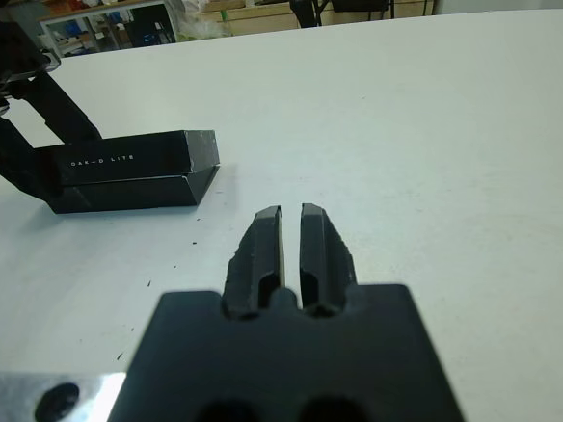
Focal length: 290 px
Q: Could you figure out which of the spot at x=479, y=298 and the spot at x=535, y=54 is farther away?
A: The spot at x=535, y=54 is the more distant one.
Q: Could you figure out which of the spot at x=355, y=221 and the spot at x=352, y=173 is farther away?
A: The spot at x=352, y=173 is the more distant one.
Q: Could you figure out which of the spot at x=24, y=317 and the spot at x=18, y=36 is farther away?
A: The spot at x=18, y=36 is the more distant one.
